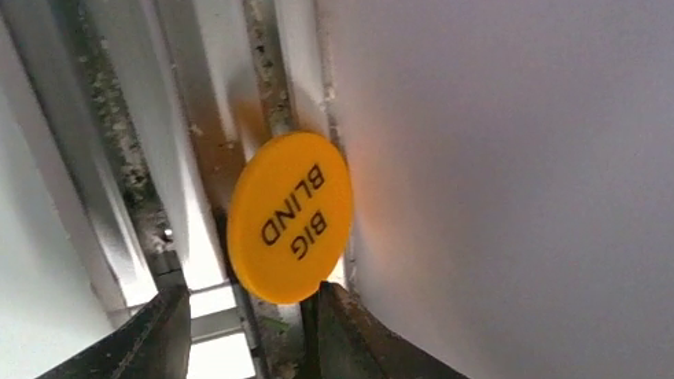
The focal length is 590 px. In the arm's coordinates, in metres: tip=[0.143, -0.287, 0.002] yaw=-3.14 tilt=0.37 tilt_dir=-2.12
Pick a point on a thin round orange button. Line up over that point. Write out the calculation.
Thin round orange button: at (287, 230)
Spot straight below the gripper: (249, 282)
Gap right in the picture ≈ 0.012 m
Gap up in the picture ≈ 0.008 m
Picture right, in the arm's axes = (cos(yaw), sin(yaw)) = (cos(-3.14), sin(-3.14)) = (-1.000, -0.002)
Picture up, in the arm's axes = (-sin(yaw), cos(yaw)) = (0.002, -1.000)
Move = gap right × picture right + gap up × picture up = 0.012 × (-1.000, -0.002) + 0.008 × (0.002, -1.000) = (-0.012, -0.008) m
Target = tip + move = (0.143, -0.287) + (-0.012, -0.008) = (0.131, -0.295) m
Length of the move = √((-0.012)² + (-0.008)²) = 0.014 m
Already lined up (within 0.02 m)? 0.014 < 0.02, so yes
